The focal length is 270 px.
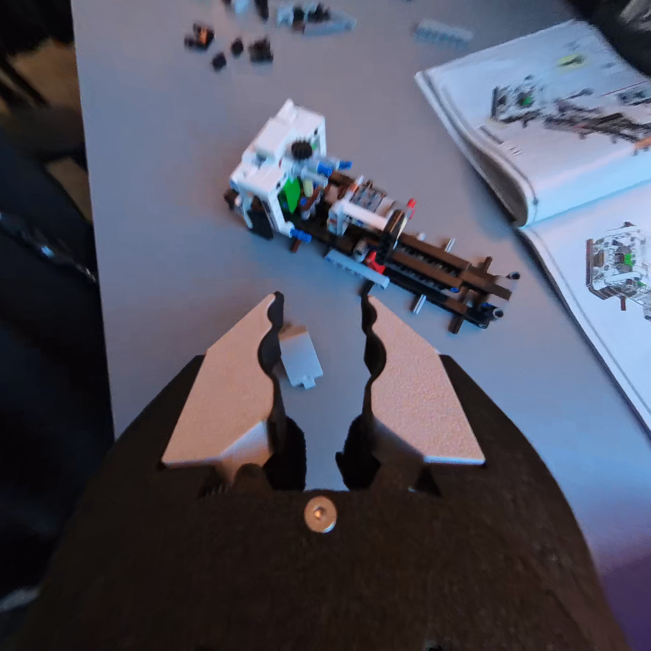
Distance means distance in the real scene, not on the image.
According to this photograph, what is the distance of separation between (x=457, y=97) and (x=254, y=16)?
9.47 inches

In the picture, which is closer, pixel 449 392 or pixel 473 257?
pixel 449 392

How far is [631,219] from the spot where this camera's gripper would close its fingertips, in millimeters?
266

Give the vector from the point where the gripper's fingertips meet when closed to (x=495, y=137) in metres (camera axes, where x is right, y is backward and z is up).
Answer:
(0.150, -0.086, 0.149)

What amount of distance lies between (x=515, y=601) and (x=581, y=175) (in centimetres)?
28.5

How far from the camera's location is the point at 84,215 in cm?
27.3

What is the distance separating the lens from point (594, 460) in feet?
0.60

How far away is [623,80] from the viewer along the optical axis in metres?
0.25

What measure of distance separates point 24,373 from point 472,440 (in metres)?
0.27

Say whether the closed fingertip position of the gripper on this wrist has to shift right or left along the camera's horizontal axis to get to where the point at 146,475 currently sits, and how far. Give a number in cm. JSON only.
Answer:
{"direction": "left", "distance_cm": 3.8}

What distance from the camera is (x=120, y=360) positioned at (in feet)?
0.70

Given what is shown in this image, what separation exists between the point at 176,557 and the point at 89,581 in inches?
0.60

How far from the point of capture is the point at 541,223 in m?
0.22

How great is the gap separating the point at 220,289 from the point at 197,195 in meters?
0.10

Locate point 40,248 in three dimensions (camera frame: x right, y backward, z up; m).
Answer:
(-0.215, -0.206, 0.058)

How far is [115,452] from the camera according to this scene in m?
0.06

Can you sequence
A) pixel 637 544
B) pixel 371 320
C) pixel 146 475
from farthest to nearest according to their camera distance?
pixel 637 544, pixel 371 320, pixel 146 475

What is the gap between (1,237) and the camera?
0.630 feet

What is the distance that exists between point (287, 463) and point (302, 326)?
96mm

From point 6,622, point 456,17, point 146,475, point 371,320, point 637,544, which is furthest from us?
point 456,17

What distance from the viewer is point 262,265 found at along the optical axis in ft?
0.75

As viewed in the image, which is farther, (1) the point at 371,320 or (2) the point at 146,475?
(1) the point at 371,320

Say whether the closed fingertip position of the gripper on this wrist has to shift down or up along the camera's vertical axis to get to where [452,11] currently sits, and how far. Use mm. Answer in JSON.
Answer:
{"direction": "up", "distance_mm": 319}

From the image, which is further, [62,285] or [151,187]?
[151,187]

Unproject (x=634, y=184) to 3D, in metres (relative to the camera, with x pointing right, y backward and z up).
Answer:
(0.252, -0.222, 0.115)

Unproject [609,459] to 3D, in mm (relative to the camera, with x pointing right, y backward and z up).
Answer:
(190, -183, -90)

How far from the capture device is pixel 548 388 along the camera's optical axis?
19.6 cm
